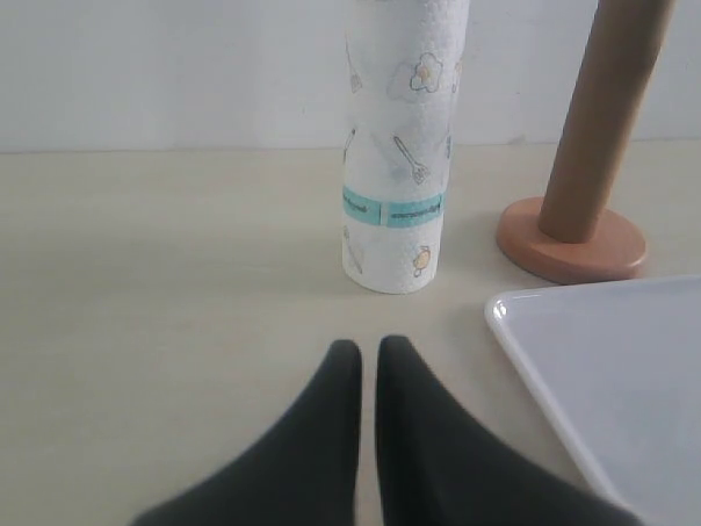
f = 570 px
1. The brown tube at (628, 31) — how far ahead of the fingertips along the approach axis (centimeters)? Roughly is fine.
31
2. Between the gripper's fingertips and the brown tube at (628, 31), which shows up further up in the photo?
the brown tube at (628, 31)
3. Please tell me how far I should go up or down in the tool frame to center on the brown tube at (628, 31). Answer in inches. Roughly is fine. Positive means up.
+3
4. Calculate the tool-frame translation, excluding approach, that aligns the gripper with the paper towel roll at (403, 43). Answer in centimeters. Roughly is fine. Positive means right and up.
(+2, +7)
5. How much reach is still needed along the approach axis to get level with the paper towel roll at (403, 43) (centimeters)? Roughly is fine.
27
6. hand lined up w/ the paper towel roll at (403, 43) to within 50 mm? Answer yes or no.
no
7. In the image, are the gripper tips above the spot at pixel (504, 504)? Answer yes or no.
yes
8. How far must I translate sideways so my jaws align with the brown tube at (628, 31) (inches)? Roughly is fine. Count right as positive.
+7
